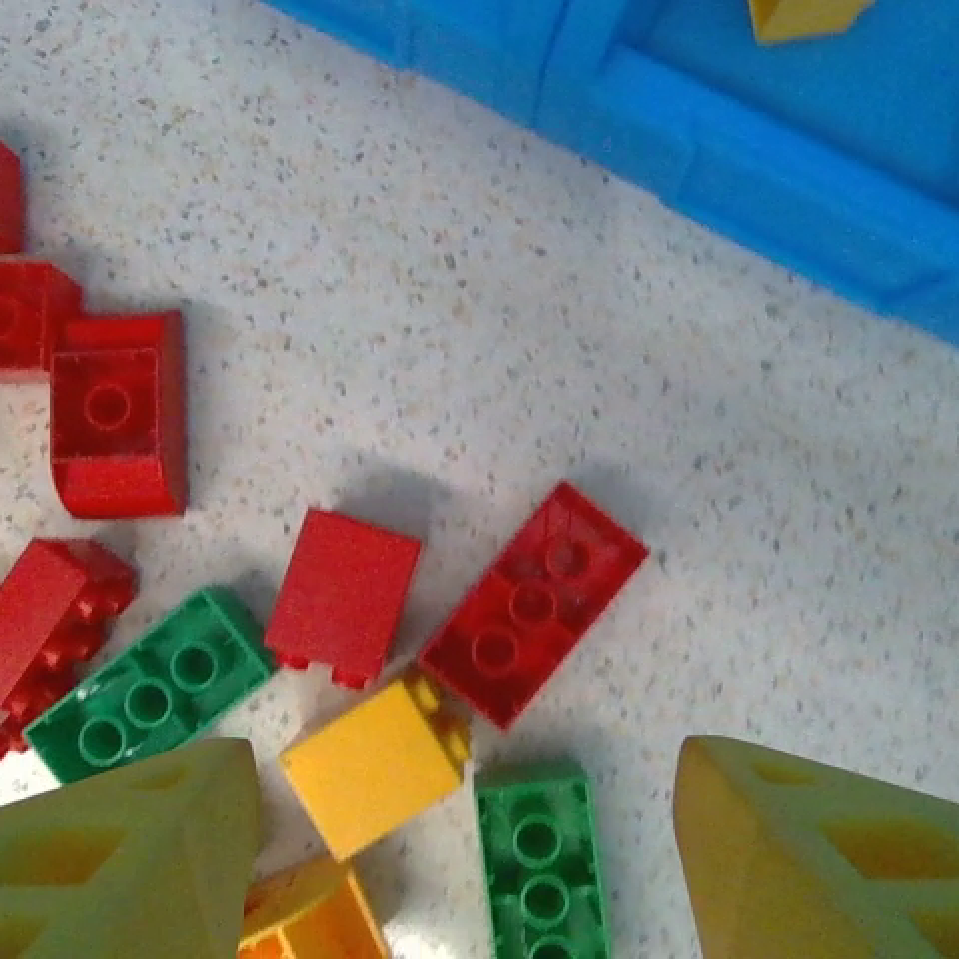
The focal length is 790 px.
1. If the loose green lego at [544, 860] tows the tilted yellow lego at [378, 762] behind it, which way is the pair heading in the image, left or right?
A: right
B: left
A
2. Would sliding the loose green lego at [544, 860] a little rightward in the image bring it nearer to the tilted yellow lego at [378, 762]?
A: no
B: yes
A
